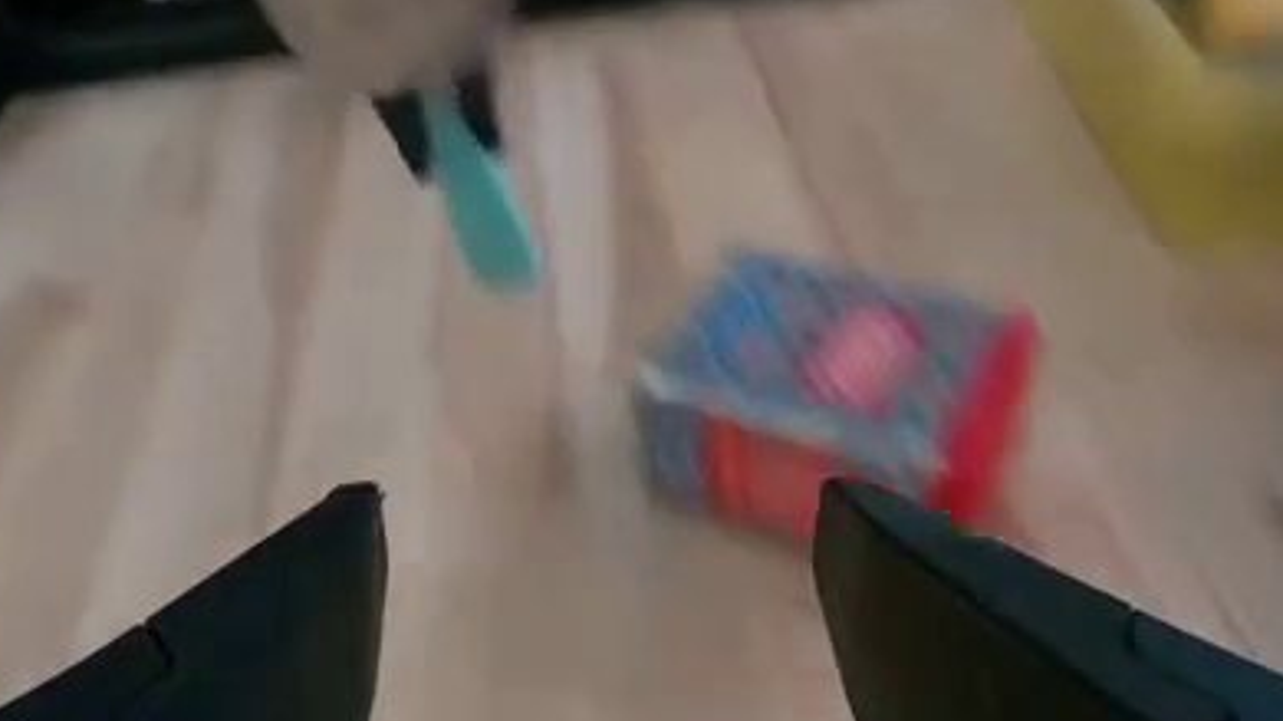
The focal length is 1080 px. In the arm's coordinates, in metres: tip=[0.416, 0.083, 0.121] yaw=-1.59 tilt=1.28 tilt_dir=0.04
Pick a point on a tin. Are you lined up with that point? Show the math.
Tin: at (833, 393)
Where the gripper would land if it went straight down: below the picture
Offset right in the picture ≈ 0.047 m
Offset up in the picture ≈ 0.119 m
Picture right, in the arm's axes = (cos(yaw), sin(yaw)) = (cos(-1.59), sin(-1.59)) = (-0.019, -1.000)
Picture up, in the arm's axes = (-sin(yaw), cos(yaw)) = (1.000, -0.019)
Move = offset right × picture right + offset up × picture up = 0.047 × (-0.019, -1.000) + 0.119 × (1.000, -0.019) = (0.118, -0.049) m
New position = tip + move = (0.416, 0.083) + (0.118, -0.049) = (0.534, 0.034) m
Length of the move = √(0.118² + (-0.049)²) = 0.128 m
Lined up (within 0.02 m)? 0.128 ≥ 0.02, so no
